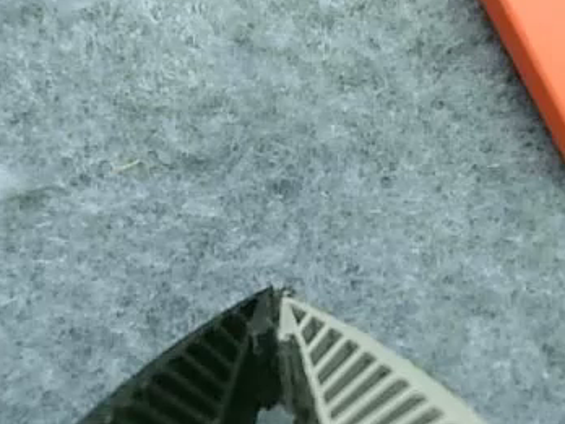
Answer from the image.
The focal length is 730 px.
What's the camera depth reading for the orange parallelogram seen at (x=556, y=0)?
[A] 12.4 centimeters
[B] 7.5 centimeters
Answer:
A
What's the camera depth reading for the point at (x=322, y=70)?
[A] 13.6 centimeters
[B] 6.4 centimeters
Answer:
A
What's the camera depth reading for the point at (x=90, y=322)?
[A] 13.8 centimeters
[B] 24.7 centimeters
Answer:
A
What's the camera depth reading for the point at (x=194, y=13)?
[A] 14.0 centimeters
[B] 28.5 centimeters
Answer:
A
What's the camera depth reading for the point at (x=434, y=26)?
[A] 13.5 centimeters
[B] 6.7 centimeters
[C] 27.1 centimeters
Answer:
A
